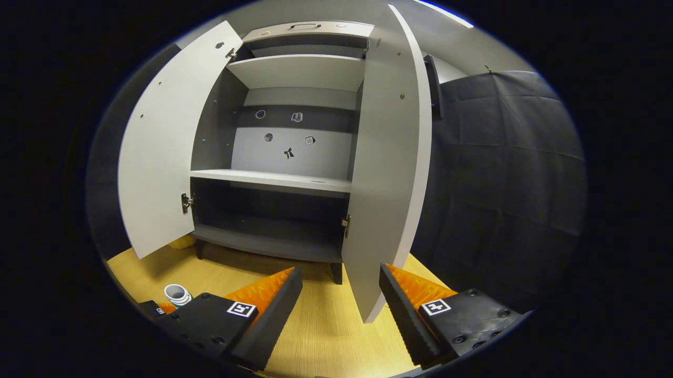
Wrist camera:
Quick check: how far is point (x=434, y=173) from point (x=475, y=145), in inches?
Approximately 16 in.
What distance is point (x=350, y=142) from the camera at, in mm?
617 mm.
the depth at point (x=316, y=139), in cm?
Around 60 cm.
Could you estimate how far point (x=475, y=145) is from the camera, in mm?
Estimated at 702 mm.
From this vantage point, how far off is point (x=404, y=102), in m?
About 0.15 m from the camera.
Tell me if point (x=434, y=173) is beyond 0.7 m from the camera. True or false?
true
